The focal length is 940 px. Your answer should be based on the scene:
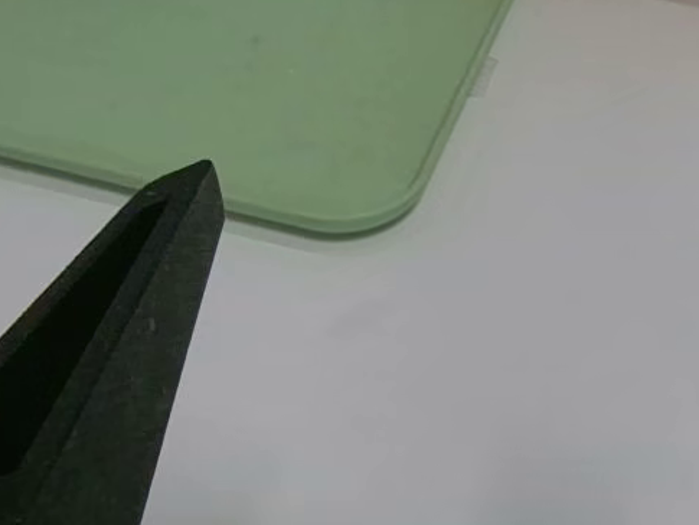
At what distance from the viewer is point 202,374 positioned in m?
0.322

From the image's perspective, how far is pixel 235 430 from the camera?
0.306 meters

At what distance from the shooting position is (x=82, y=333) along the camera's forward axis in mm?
95

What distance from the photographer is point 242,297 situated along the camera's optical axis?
1.130 feet

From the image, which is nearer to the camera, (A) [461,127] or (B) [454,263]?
(B) [454,263]

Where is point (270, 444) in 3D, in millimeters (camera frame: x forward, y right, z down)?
(302, -23, 57)

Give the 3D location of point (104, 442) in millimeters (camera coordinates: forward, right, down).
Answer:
(88, -21, 16)

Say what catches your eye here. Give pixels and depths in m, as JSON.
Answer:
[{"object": "green tray", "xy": [42, 9], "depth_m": 0.471}]

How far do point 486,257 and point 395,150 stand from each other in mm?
69

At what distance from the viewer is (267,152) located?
395 mm

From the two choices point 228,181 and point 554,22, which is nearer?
point 228,181

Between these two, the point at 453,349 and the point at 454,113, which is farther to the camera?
the point at 454,113

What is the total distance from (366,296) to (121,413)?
25.1 centimetres

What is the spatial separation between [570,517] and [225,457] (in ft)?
0.351

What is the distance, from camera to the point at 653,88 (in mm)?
419

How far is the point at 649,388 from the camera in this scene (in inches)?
12.08

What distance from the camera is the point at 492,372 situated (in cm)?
31.6

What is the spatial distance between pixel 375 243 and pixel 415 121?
7.3cm
